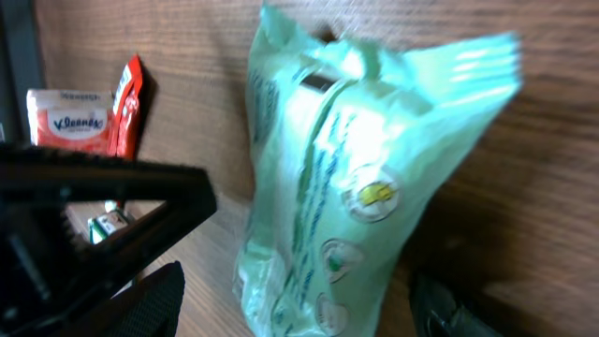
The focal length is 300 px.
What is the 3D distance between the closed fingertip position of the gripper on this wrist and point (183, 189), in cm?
5.5

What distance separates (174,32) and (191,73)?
1.07 inches

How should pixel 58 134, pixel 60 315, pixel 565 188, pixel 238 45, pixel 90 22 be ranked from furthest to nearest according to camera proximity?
pixel 90 22 → pixel 58 134 → pixel 238 45 → pixel 60 315 → pixel 565 188

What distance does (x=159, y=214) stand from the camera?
0.12 m

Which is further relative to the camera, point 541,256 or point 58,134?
point 58,134

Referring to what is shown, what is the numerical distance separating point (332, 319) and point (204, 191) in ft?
0.22

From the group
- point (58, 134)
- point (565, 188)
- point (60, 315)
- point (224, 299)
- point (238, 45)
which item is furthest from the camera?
point (58, 134)

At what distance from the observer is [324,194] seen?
77mm

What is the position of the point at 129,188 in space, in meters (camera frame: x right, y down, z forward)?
(-0.058, 0.007, 0.105)

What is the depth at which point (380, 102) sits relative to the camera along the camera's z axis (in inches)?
2.77

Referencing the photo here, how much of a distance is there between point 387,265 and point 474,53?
2.34 inches

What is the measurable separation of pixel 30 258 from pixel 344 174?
101mm

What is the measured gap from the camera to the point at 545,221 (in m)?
0.07

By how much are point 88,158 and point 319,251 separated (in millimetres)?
92

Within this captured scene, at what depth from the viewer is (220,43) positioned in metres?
0.14

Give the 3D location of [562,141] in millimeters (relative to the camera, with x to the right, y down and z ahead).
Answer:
(62, -6, 70)

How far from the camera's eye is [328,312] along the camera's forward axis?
83 millimetres

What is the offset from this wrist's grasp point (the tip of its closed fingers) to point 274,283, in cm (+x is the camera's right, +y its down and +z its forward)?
(-0.7, 0.3, 0.4)

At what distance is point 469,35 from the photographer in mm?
78

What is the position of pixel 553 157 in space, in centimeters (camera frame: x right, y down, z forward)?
(6.1, -0.2, 7.1)

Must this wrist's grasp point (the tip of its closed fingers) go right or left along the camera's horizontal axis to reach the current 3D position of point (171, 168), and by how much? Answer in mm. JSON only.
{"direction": "left", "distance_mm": 49}

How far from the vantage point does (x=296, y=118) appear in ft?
0.26

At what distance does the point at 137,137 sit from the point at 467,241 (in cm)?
21.6

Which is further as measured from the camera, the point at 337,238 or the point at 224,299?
the point at 224,299

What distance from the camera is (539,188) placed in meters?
0.07

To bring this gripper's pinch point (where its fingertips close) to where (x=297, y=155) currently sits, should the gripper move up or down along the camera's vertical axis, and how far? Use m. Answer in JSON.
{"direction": "up", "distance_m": 0.038}
